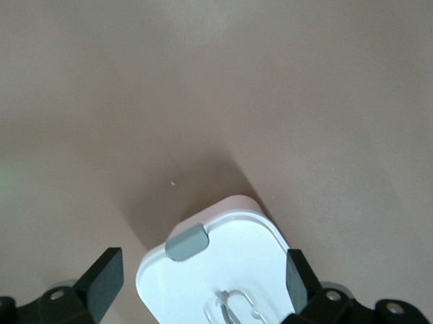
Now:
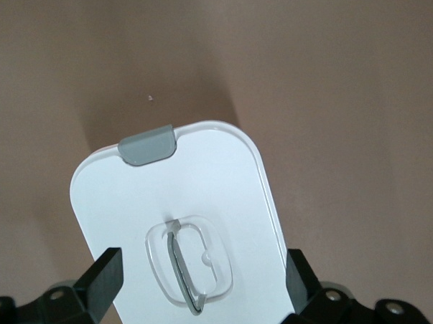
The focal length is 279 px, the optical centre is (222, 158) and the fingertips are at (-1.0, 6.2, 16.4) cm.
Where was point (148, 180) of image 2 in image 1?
[194, 268]
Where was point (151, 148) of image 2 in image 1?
[190, 245]
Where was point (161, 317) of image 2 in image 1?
out of view
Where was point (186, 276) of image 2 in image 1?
out of view
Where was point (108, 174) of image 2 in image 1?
[164, 272]
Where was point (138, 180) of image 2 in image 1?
[187, 271]
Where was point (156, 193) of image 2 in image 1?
[203, 276]
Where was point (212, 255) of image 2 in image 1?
[259, 309]
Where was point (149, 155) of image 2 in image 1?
[190, 251]
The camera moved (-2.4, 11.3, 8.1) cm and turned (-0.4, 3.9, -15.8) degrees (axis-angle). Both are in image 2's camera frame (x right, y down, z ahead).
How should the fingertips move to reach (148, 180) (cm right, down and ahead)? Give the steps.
Match in image 1: (194, 268)
Lens distortion: small
With the camera's turn undone = (194, 268) rotated by (0.4, -3.9, 15.8) degrees = (146, 253)
Disparity in y = 253 - 180 = 73 px
Pixels from centre = 253 - 158 = 95 px
Depth = (focal length · move down - pixels from centre · move ahead) / disparity = (279 · 11.3 - 95 · 8.1) / 73 = (3152.7 - 769.5) / 73 = 2383.2 / 73 = 32.6 cm
Right of the camera = (x - centre x) · depth / focal length = (148 - 222) · 32.6 / 279 = -8.6 cm
Down from the camera = (y - centre y) · depth / focal length = (180 - 158) · 32.6 / 279 = 2.6 cm
Offset = (right, down, depth) - fingertips = (-8.6, 2.6, 32.6) - (-1.0, 6.2, 16.4) = (-7.6, -3.6, 16.2) cm
Is that point where the fingertips would close? no
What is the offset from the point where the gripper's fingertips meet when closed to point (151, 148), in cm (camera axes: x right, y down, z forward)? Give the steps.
Match in image 1: (190, 245)
Lens distortion: small
With the camera's turn undone = (190, 245) rotated by (0.4, -3.9, 15.8) degrees = (148, 229)
Disparity in y = 229 - 148 = 81 px
Pixels from centre = 229 - 158 = 71 px
Depth = (focal length · move down - pixels from centre · move ahead) / disparity = (279 · 11.3 - 71 · 8.1) / 81 = (3152.7 - 575.1) / 81 = 2577.6 / 81 = 31.8 cm
Right of the camera = (x - centre x) · depth / focal length = (151 - 222) · 31.8 / 279 = -8.1 cm
Down from the camera = (y - centre y) · depth / focal length = (148 - 158) · 31.8 / 279 = -1.1 cm
Offset = (right, down, depth) - fingertips = (-8.1, -1.1, 31.8) - (-1.0, 6.2, 16.4) = (-7.1, -7.3, 15.4) cm
Is that point where the fingertips would close? no
